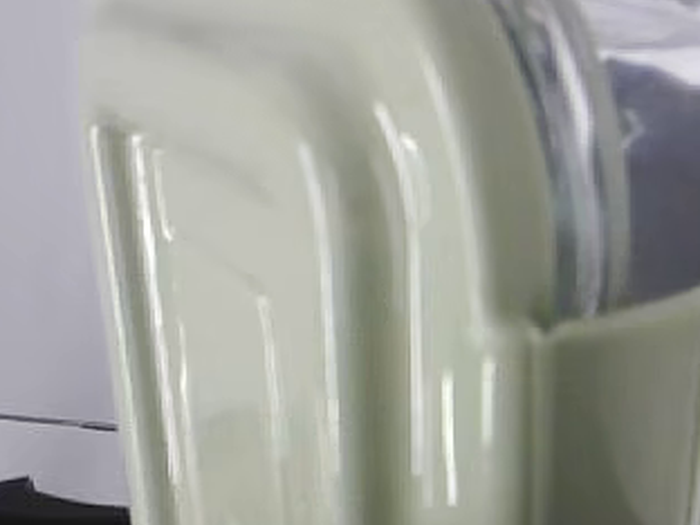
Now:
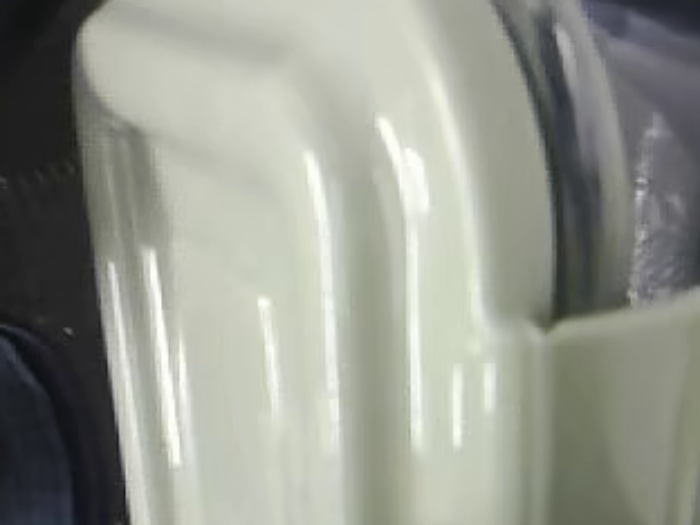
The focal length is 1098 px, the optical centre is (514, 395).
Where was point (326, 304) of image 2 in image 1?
moved
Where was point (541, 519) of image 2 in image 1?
moved
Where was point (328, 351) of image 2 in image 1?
moved
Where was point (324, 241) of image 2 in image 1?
moved
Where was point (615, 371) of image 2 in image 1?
moved
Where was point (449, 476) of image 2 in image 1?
moved
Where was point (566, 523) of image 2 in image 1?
moved
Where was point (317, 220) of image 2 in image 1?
moved
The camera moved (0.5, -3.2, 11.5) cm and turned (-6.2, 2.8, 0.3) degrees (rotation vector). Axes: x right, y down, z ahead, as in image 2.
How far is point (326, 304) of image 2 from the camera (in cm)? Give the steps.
Match in image 1: it moved, so can't triangulate
Depth by eye: about 9.3 cm
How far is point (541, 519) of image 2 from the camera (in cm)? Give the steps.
Match in image 1: it moved, so can't triangulate
Depth by eye: about 8.9 cm
